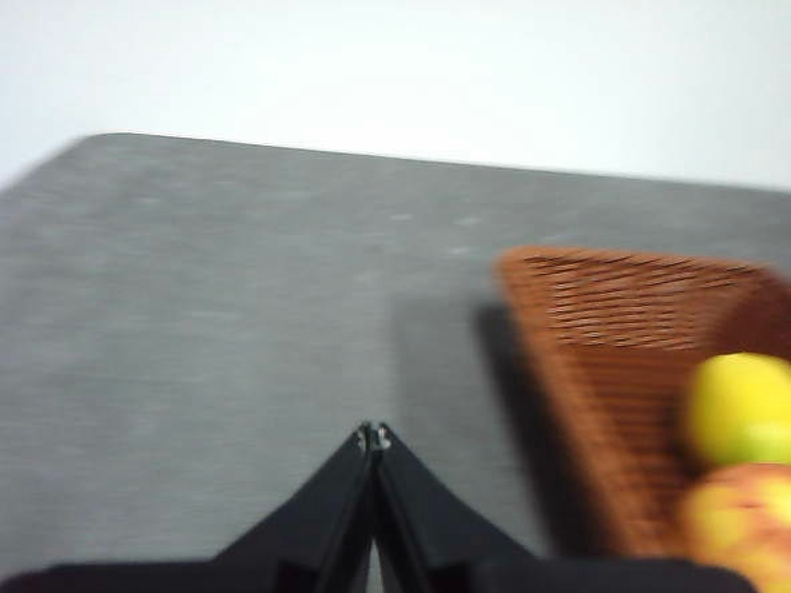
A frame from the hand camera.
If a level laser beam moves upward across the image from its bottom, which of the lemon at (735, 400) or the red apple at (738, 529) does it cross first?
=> the red apple
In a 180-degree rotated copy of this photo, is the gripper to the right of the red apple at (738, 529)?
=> yes
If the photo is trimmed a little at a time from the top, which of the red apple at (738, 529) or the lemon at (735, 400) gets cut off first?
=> the lemon
